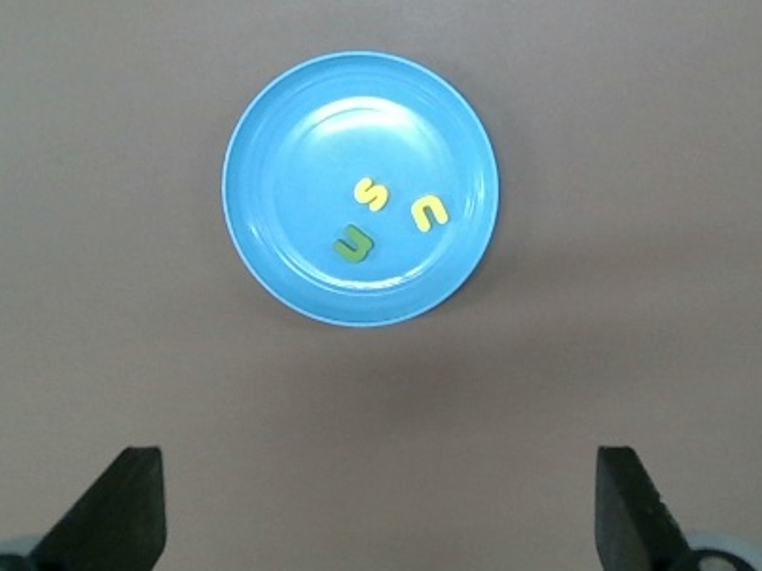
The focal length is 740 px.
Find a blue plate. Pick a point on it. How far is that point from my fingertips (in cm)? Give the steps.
Where the fingertips would meet: at (382, 462), depth ≈ 16.4 cm
Blue plate: at (361, 175), depth ≈ 54.3 cm
Ahead = object depth − fingertip depth = 54.3 − 16.4 = 37.9 cm
Right of the fingertips ≈ -4.0 cm
Down from the fingertips ≈ -6.9 cm
Straight-line distance = √(ahead² + right² + down²) = √(37.9² + (-4.0)² + (-6.9)²) = 38.7 cm
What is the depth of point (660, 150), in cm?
53.9
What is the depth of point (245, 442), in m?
0.572
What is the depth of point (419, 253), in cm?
54.4
